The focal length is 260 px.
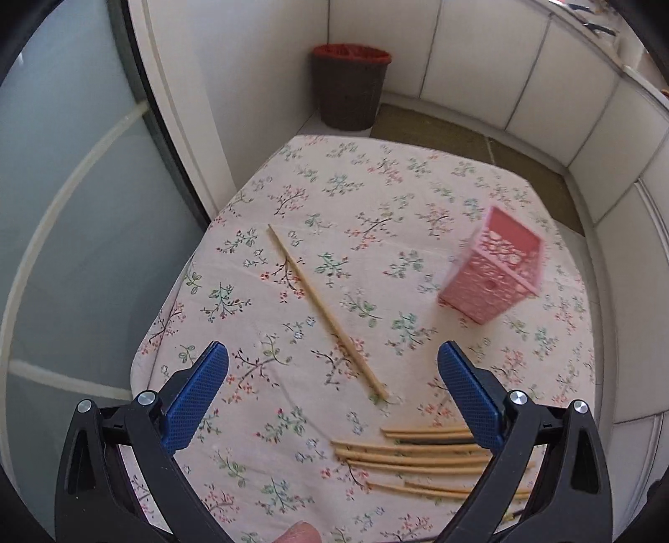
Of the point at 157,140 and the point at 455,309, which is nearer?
the point at 157,140

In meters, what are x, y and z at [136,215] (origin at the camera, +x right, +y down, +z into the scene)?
(-0.206, -0.059, 0.205)

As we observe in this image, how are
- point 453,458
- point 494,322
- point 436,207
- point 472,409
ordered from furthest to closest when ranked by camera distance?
point 436,207 > point 494,322 > point 453,458 > point 472,409

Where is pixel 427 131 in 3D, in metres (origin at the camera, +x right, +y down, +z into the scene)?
(0.374, -0.569, 0.882)

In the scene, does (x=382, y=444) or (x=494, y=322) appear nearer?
(x=382, y=444)

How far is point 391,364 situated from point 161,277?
29.0cm

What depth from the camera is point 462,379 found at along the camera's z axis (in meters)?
0.09

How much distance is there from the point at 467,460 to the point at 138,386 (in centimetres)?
36.5

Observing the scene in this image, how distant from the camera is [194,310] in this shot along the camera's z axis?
10.32 inches

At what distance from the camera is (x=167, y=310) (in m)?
0.25

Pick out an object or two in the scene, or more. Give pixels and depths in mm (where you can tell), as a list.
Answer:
- lone wooden chopstick [326,313]: 270 mm
- floral tablecloth [376,201]: 345 mm
- brown waste bin [349,88]: 683 mm
- pink perforated holder [494,274]: 206 mm
- glass door [63,209]

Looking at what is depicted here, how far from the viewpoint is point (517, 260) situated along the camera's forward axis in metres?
0.24

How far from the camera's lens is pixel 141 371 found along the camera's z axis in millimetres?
210

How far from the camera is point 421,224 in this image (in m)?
0.33

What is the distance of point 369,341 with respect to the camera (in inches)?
10.23

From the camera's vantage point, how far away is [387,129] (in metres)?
0.87

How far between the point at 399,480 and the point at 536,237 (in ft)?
0.95

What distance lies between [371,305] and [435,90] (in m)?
1.03
